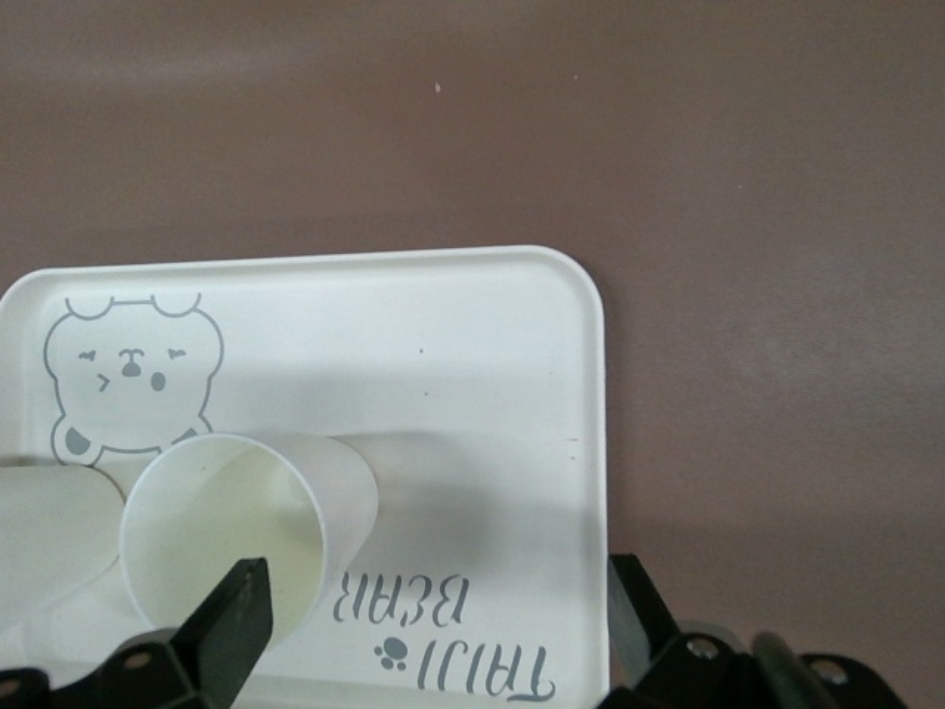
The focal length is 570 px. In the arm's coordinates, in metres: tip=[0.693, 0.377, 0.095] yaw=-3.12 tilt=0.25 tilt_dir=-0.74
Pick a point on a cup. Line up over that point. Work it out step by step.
Cup: at (185, 523)
Spot straight below the gripper: (489, 500)
Error right in the image ≈ -0.116 m
Error up in the image ≈ -0.002 m
Image right, in the arm's axes = (cos(yaw), sin(yaw)) = (cos(-3.12), sin(-3.12)) = (-1.000, -0.022)
Image up, in the arm's axes = (-sin(yaw), cos(yaw)) = (0.022, -1.000)
Move = error right × image right + error up × image up = -0.116 × (-1.000, -0.022) + (-0.002) × (0.022, -1.000) = (0.116, 0.005) m
Target = tip + move = (0.693, 0.377) + (0.116, 0.005) = (0.809, 0.382) m
Distance to move = √(0.116² + 0.005²) = 0.116 m
Already lined up (within 0.02 m)? 0.116 ≥ 0.02, so no
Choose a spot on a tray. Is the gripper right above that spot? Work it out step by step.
Tray: at (451, 362)
Spot straight below the gripper: (489, 500)
Error right in the image ≈ -0.018 m
Error up in the image ≈ 0.062 m
Image right, in the arm's axes = (cos(yaw), sin(yaw)) = (cos(-3.12), sin(-3.12)) = (-1.000, -0.022)
Image up, in the arm's axes = (-sin(yaw), cos(yaw)) = (0.022, -1.000)
Move = error right × image right + error up × image up = -0.018 × (-1.000, -0.022) + 0.062 × (0.022, -1.000) = (0.019, -0.062) m
Target = tip + move = (0.693, 0.377) + (0.019, -0.062) = (0.712, 0.315) m
Distance to move = √(0.019² + (-0.062)²) = 0.065 m
Lined up (within 0.02 m)? 0.065 ≥ 0.02, so no
